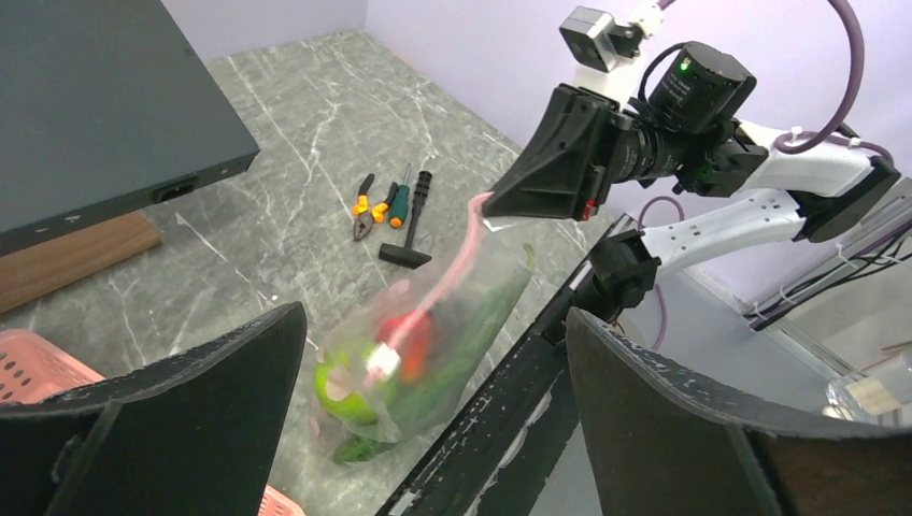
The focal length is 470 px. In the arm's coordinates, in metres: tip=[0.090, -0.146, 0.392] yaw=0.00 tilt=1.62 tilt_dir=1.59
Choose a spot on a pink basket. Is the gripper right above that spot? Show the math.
Pink basket: pixel (39, 371)
Going straight down, the gripper lands: below the picture
Gap right in the picture ≈ -0.263 m
Gap up in the picture ≈ 0.107 m
Picture right, in the arm's axes = (cos(yaw), sin(yaw)) = (cos(0.00), sin(0.00)) = (1.000, 0.000)
Picture up, in the arm's axes = (-sin(yaw), cos(yaw)) = (0.000, 1.000)
Move = gap right * picture right + gap up * picture up = -0.263 * (1.000, 0.000) + 0.107 * (0.000, 1.000) = (-0.263, 0.107) m
New position = tip + move = (0.090, -0.146) + (-0.263, 0.107) = (-0.173, -0.039) m
Length of the move = sqrt((-0.263)^2 + 0.107^2) = 0.284 m
Lined up (within 0.02 m)? 0.284 >= 0.02, so no
